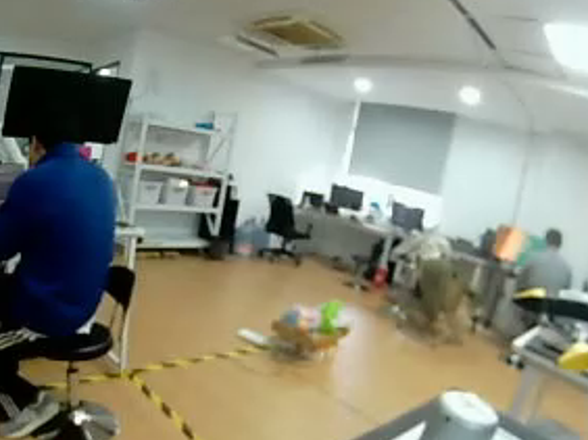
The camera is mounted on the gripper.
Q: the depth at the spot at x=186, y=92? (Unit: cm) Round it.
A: 489 centimeters
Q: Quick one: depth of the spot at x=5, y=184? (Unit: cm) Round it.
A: 163 centimeters
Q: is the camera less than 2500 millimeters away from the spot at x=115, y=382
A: Yes
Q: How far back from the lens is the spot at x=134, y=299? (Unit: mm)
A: 3160 millimeters
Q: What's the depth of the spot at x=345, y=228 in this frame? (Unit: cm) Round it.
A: 595 centimeters
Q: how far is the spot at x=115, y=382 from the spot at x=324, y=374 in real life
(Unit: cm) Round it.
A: 124 centimeters
